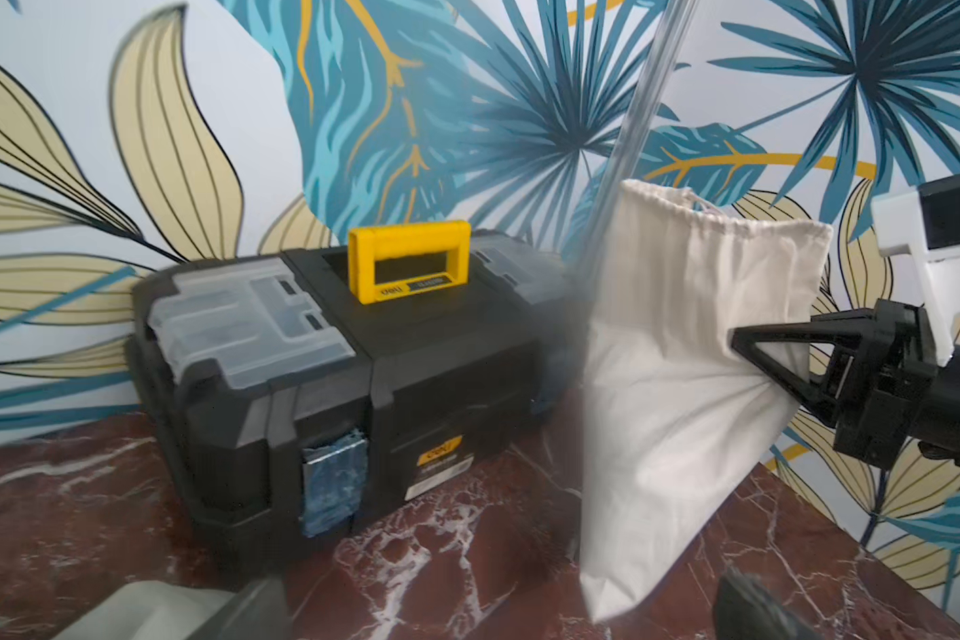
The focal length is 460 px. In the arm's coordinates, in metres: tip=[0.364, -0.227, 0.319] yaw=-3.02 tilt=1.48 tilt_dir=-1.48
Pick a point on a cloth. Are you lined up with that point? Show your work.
Cloth: pixel (686, 414)
Going straight down, the gripper lands: below the image
Offset right in the image ≈ 0.164 m
Offset up in the image ≈ 0.195 m
Image right, in the arm's axes = (cos(yaw), sin(yaw)) = (cos(-3.02), sin(-3.02)) = (-0.993, -0.121)
Image up, in the arm's axes = (-sin(yaw), cos(yaw)) = (0.121, -0.993)
Move = offset right × image right + offset up × image up = 0.164 × (-0.993, -0.121) + 0.195 × (0.121, -0.993) = (-0.139, -0.213) m
Target = tip + move = (0.364, -0.227) + (-0.139, -0.213) = (0.225, -0.440) m
Length of the move = √((-0.139)² + (-0.213)²) = 0.254 m
Lined up (within 0.02 m)? 0.254 ≥ 0.02, so no
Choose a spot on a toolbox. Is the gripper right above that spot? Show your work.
Toolbox: pixel (324, 402)
Going straight down, the gripper lands: below the image
Offset right in the image ≈ -0.082 m
Offset up in the image ≈ 0.180 m
Image right, in the arm's axes = (cos(yaw), sin(yaw)) = (cos(-3.02), sin(-3.02)) = (-0.993, -0.121)
Image up, in the arm's axes = (-sin(yaw), cos(yaw)) = (0.121, -0.993)
Move = offset right × image right + offset up × image up = -0.082 × (-0.993, -0.121) + 0.180 × (0.121, -0.993) = (0.103, -0.169) m
Target = tip + move = (0.364, -0.227) + (0.103, -0.169) = (0.467, -0.396) m
Length of the move = √(0.103² + (-0.169)²) = 0.198 m
Lined up (within 0.02 m)? 0.198 ≥ 0.02, so no
